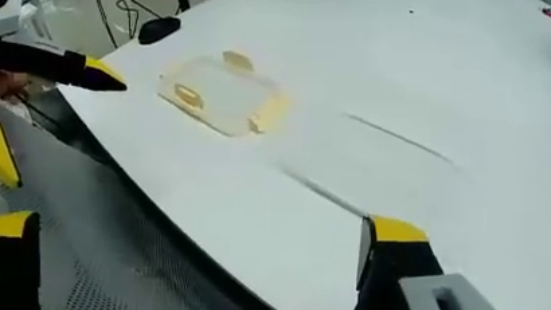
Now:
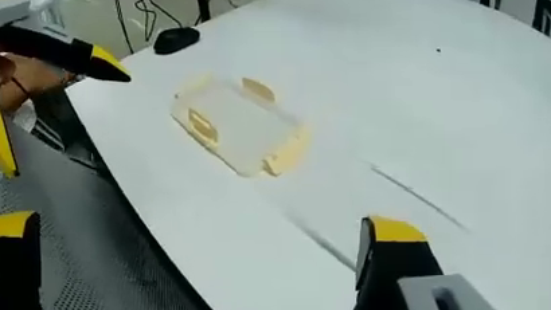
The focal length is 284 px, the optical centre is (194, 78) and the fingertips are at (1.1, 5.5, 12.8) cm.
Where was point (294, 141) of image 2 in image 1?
[274, 101]
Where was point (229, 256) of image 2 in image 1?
[224, 210]
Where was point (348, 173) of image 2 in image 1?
[330, 124]
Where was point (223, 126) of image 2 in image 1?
[207, 95]
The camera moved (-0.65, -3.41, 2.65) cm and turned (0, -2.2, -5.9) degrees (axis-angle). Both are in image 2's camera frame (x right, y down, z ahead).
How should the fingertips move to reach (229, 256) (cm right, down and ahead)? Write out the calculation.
In image 1: (224, 210)
Lens distortion: too large to triangulate
Depth: about 21.7 cm
Right of the camera: about 3.1 cm
Down from the camera: about 16.1 cm
From the fingertips = (right, down, depth) - fingertips = (3.1, 16.1, 21.7) - (1.1, 5.5, 12.8) = (2.0, 10.6, 8.9) cm
If I closed now, would that point be between the fingertips? no
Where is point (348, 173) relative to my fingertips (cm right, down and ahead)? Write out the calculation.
In image 1: (330, 124)
Lens distortion: too large to triangulate
Depth: about 26.1 cm
Right of the camera: about 16.6 cm
Down from the camera: about 10.3 cm
From the fingertips = (right, down, depth) - fingertips = (16.6, 10.3, 26.1) - (1.1, 5.5, 12.8) = (15.5, 4.8, 13.3) cm
If I closed now, would that point be between the fingertips? no
